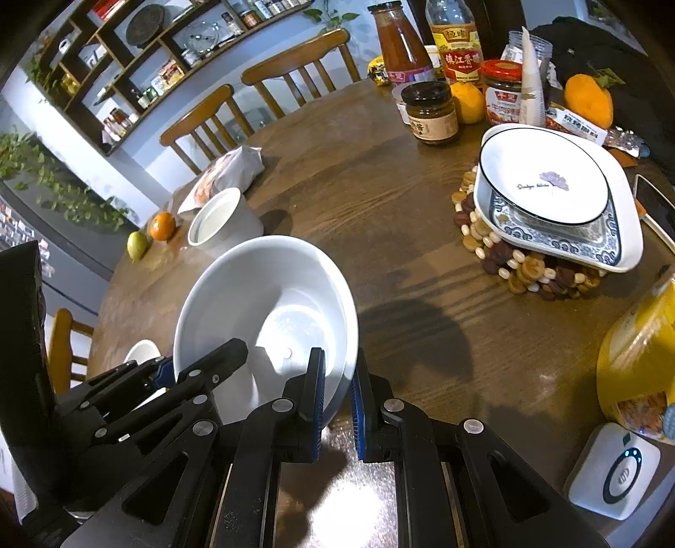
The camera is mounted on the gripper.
> Which is farther away in this picture, point column 277, row 239 or point column 347, row 210?
point column 347, row 210
> If I'm looking through this camera, how far away is the beaded trivet, in cm? Just the number.
15.0
> Which is the more faraway one, point column 314, row 241 or point column 191, row 222?
point column 191, row 222
